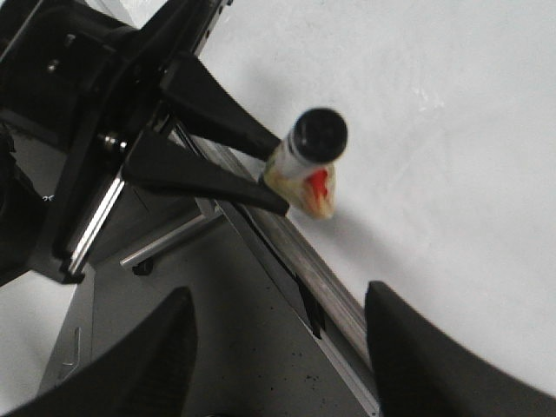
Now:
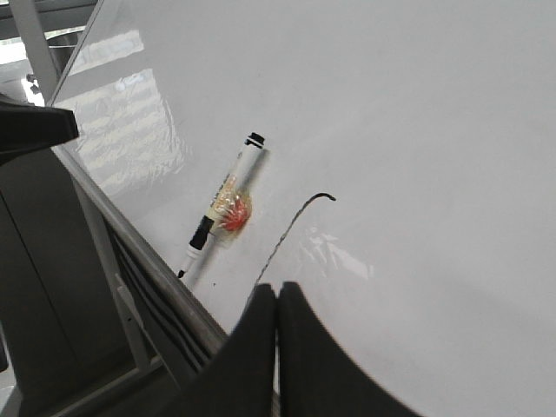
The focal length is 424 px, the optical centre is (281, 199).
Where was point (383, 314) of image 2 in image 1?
[527, 250]
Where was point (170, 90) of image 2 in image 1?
out of view
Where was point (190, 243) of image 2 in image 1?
hidden
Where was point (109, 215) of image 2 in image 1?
hidden
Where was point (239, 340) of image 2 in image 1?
on the gripper
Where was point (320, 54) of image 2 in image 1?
out of view
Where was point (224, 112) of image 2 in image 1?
out of view
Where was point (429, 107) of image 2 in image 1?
out of view
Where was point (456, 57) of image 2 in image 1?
out of view
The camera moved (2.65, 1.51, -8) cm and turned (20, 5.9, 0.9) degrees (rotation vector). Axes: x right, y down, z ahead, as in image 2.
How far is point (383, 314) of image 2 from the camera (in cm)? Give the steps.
In image 1: (527, 250)
Lens distortion: small
With the camera's turn undone = (527, 250) rotated by (-20, -5.9, -0.9) degrees = (496, 402)
Disparity in x = 496 - 383 = 113 px
Pixels from centre = 496 - 281 = 215 px
Depth = (focal length · move right - pixels from centre · move ahead) / disparity = (424 · 2.65 - 215 · (-8)) / 113 = (1123.6 - (-1720)) / 113 = 2843.6 / 113 = 25.2 cm
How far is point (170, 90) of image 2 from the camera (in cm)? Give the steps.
In image 1: out of view, so can't triangulate
Depth ≈ 50.1 cm
